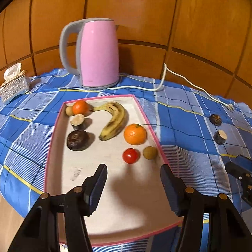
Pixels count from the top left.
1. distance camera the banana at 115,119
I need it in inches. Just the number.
9.1
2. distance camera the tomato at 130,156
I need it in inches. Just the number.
7.3
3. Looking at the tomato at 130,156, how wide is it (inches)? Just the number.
1.1
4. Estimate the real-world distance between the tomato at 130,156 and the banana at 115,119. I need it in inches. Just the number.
3.3
